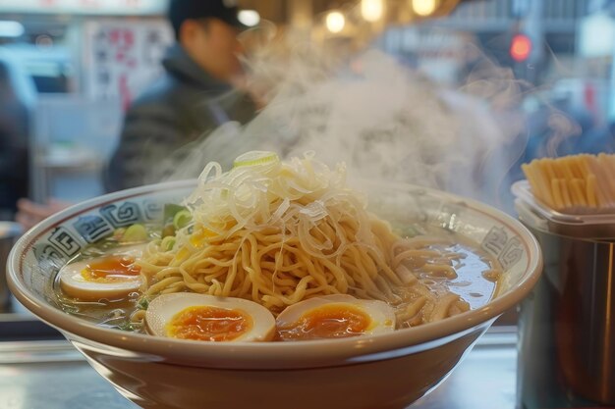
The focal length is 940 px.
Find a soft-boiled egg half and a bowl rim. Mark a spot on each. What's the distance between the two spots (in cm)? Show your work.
Soft-boiled egg half: at (208, 318), depth: about 40.4 cm
Bowl rim: at (270, 348), depth: about 32.9 cm
Difference in the image plane: about 2.9 cm
Depth difference = 40.4 - 32.9 = 7.5 cm
Total distance = sqrt(difference in the image plane^2 + depth difference^2) = sqrt(2.9^2 + 7.5^2) = 8.0 cm
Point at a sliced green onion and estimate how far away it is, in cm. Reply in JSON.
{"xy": [255, 159], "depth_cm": 47.7}
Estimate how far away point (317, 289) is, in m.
0.43
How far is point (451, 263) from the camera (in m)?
0.48
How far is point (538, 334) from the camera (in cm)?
45.2
